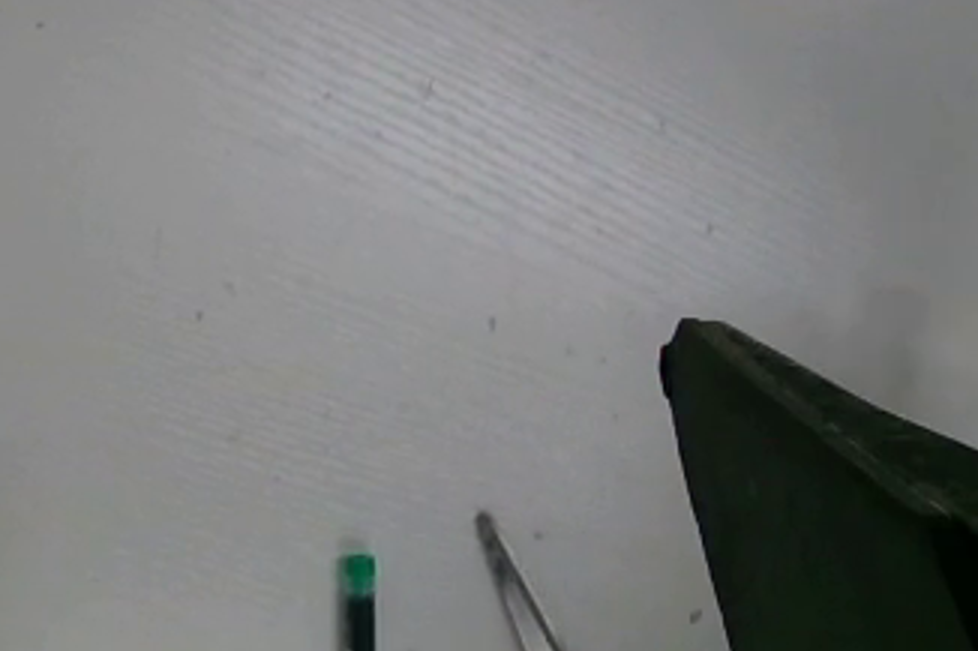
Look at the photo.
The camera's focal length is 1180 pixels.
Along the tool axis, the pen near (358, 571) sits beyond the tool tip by 0.064 meters.
